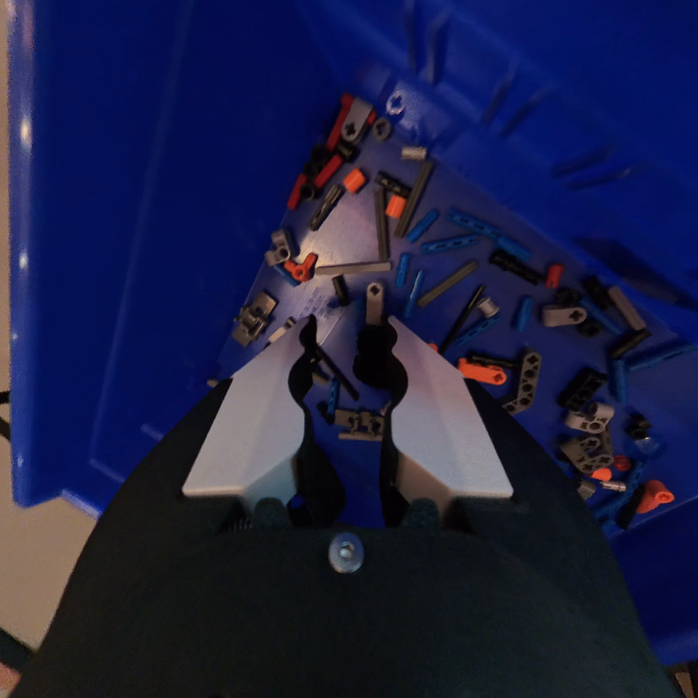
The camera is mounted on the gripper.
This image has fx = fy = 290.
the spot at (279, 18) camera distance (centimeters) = 8.0
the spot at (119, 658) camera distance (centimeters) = 3.9
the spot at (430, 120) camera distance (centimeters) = 9.7
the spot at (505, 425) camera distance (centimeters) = 7.7
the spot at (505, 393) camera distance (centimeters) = 15.7
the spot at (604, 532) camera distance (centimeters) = 17.7
